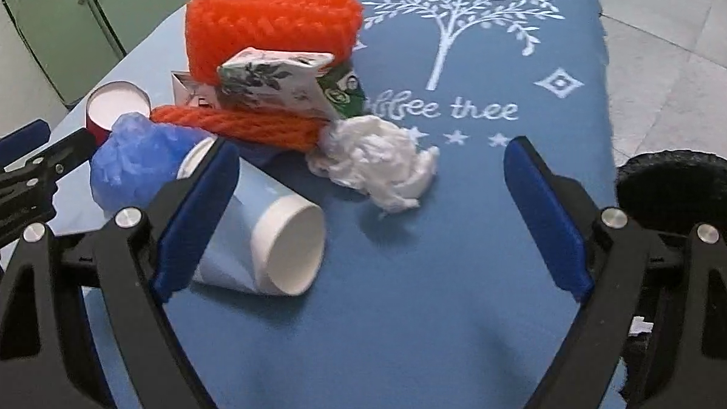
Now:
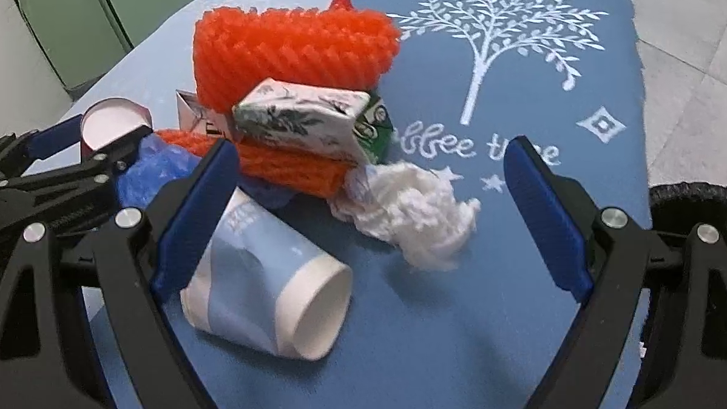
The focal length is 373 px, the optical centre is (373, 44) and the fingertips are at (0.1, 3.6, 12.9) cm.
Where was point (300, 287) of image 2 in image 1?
[272, 219]
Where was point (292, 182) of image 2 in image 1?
[271, 138]
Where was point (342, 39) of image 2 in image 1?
[310, 11]
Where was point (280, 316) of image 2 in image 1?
[255, 248]
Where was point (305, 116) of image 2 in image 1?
[276, 69]
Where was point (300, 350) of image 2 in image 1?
[279, 285]
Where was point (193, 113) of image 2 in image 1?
[187, 90]
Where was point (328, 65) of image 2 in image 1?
[299, 33]
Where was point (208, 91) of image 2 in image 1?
[199, 65]
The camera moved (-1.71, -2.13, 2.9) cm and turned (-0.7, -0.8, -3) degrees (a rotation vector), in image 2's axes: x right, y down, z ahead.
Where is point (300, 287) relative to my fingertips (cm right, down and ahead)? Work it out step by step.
In image 1: (272, 219)
Lens distortion: too large to triangulate
Depth ~ 11.8 cm
Right of the camera ~ -2.8 cm
Down from the camera ~ 9.2 cm
Offset = (right, down, depth) - fingertips = (-2.8, 9.2, 11.8) - (0.1, 3.6, 12.9) = (-2.9, 5.6, -1.1) cm
If I closed now, would that point be between the fingertips? no
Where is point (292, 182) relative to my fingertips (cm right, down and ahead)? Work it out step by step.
In image 1: (271, 138)
Lens distortion: too large to triangulate
Depth ~ 17.5 cm
Right of the camera ~ -4.0 cm
Down from the camera ~ 6.9 cm
Offset = (right, down, depth) - fingertips = (-4.0, 6.9, 17.5) - (0.1, 3.6, 12.9) = (-4.1, 3.3, 4.6) cm
If I closed now, would that point be between the fingertips? no
